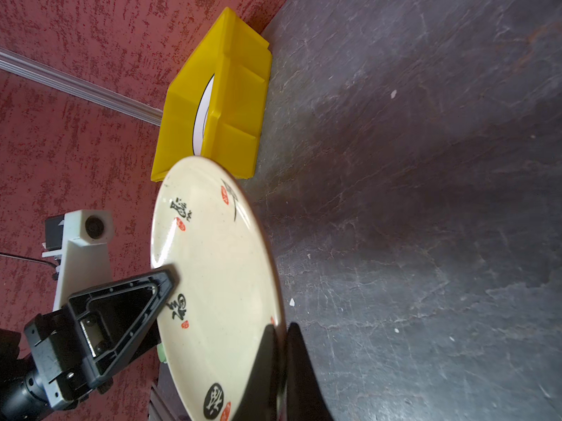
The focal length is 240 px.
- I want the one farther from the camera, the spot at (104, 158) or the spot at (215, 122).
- the spot at (104, 158)
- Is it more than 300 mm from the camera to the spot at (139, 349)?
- nope
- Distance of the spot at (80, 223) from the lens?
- approx. 213 mm
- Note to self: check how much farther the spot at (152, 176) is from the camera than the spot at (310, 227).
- approx. 292 mm
